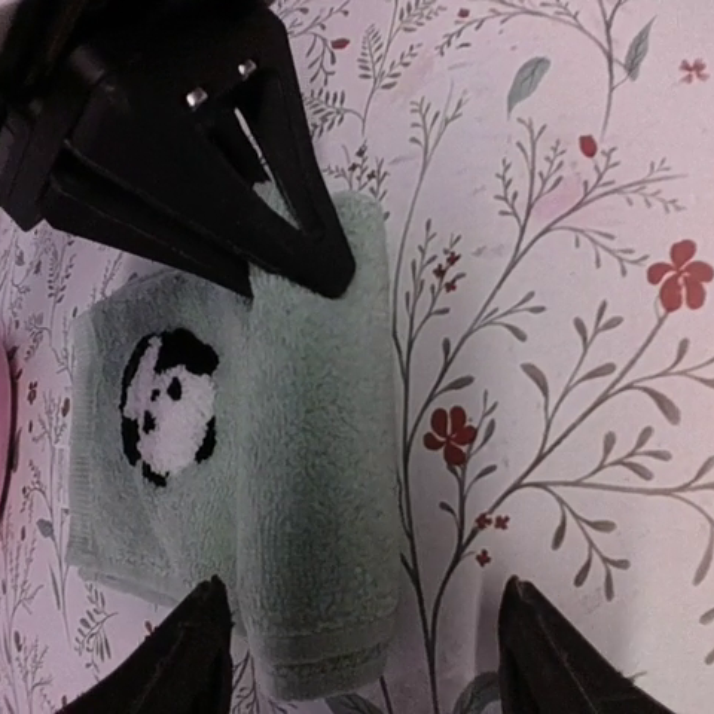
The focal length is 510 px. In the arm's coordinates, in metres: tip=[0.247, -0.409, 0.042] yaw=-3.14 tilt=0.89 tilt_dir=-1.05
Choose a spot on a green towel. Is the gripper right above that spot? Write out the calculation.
Green towel: at (289, 427)
Where the gripper would land: (438, 580)
Error right in the picture ≈ -0.022 m
Error up in the picture ≈ 0.039 m
Picture right, in the arm's axes = (cos(yaw), sin(yaw)) = (cos(-3.14), sin(-3.14)) = (-1.000, -0.002)
Picture up, in the arm's axes = (-sin(yaw), cos(yaw)) = (0.002, -1.000)
Move = error right × picture right + error up × picture up = -0.022 × (-1.000, -0.002) + 0.039 × (0.002, -1.000) = (0.022, -0.039) m
Target = tip + move = (0.247, -0.409) + (0.022, -0.039) = (0.269, -0.448) m
Length of the move = √(0.022² + (-0.039)²) = 0.045 m
Lined up (within 0.02 m)? 0.045 ≥ 0.02, so no
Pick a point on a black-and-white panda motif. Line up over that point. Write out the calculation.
Black-and-white panda motif: at (167, 405)
Where the gripper would land: (438, 580)
Error right in the picture ≈ -0.092 m
Error up in the picture ≈ 0.053 m
Picture right, in the arm's axes = (cos(yaw), sin(yaw)) = (cos(-3.14), sin(-3.14)) = (-1.000, -0.002)
Picture up, in the arm's axes = (-sin(yaw), cos(yaw)) = (0.002, -1.000)
Move = error right × picture right + error up × picture up = -0.092 × (-1.000, -0.002) + 0.053 × (0.002, -1.000) = (0.092, -0.053) m
Target = tip + move = (0.247, -0.409) + (0.092, -0.053) = (0.339, -0.462) m
Length of the move = √(0.092² + (-0.053)²) = 0.106 m
Lined up already (within 0.02 m)? 0.106 ≥ 0.02, so no
